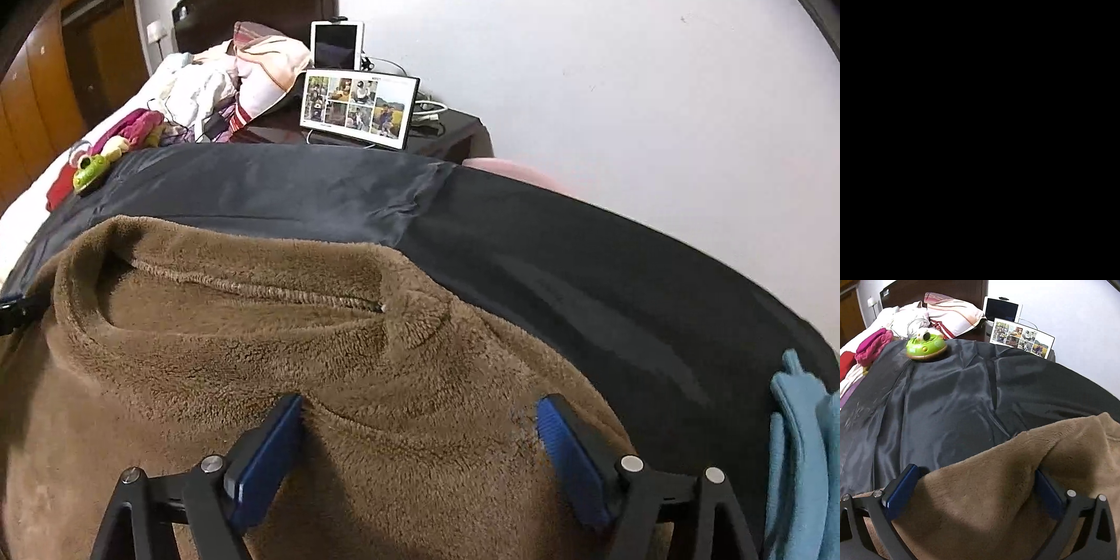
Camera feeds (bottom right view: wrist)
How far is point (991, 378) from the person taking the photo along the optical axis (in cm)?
17.1

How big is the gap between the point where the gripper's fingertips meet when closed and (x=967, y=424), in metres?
0.038

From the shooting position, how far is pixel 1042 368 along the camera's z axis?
198 mm

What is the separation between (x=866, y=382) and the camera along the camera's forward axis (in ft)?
0.556

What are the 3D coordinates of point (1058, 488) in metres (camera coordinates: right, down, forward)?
(0.053, 0.045, 0.068)

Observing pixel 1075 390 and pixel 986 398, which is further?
pixel 1075 390

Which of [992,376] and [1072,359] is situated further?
[1072,359]

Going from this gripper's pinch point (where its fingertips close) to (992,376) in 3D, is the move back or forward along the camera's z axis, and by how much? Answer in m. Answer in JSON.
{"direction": "forward", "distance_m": 0.045}

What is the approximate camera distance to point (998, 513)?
0.077 meters

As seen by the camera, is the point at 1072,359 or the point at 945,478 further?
the point at 1072,359

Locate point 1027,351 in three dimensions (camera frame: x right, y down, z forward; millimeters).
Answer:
(221, -318, 526)

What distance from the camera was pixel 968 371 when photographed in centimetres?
17.6

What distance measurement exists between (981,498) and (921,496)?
0.048 metres

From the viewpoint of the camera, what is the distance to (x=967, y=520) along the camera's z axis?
7.6 centimetres

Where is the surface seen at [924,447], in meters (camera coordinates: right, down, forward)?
(-0.054, 0.027, 0.119)

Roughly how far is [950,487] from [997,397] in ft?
0.364

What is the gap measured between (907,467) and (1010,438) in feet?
0.330

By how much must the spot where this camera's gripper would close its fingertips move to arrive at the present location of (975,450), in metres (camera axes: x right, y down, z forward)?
(0.002, -0.013, -0.007)

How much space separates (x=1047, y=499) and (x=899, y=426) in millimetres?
156

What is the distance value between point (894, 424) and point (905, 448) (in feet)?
0.113

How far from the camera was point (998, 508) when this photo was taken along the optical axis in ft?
0.257

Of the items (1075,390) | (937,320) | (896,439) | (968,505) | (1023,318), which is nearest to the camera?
(968,505)

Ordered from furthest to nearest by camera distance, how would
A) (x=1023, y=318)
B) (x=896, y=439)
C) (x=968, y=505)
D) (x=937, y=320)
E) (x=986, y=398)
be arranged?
1. (x=937, y=320)
2. (x=1023, y=318)
3. (x=986, y=398)
4. (x=896, y=439)
5. (x=968, y=505)

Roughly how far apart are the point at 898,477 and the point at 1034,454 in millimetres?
108

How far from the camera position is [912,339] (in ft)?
0.575

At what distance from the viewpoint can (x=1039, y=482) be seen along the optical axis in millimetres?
87

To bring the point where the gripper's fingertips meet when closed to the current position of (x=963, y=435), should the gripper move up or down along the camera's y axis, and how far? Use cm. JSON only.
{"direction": "up", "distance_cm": 2.6}
